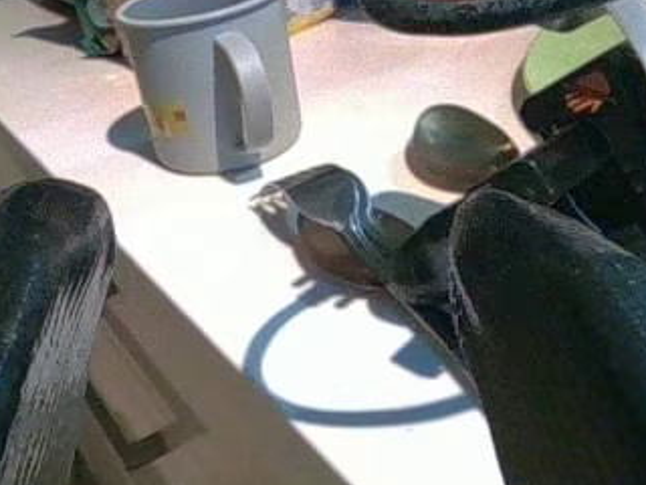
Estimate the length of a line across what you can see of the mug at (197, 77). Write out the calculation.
True size ≈ 7.3 cm
Opposite edges: (141, 85), (291, 64)
Size in pixels = √((291 − 141)² + (85 − 64)²) = 151 px
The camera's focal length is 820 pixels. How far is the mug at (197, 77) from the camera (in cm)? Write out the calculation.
Distance = focal length × true size / size in pixels = 820 × 7.3 / 151 = 39.6 cm
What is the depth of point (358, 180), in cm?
31.9
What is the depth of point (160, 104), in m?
0.39
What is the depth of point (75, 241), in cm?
8.5
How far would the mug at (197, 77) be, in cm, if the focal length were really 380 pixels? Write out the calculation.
Distance = focal length × true size / size in pixels = 380 × 7.3 / 151 = 18.4 cm
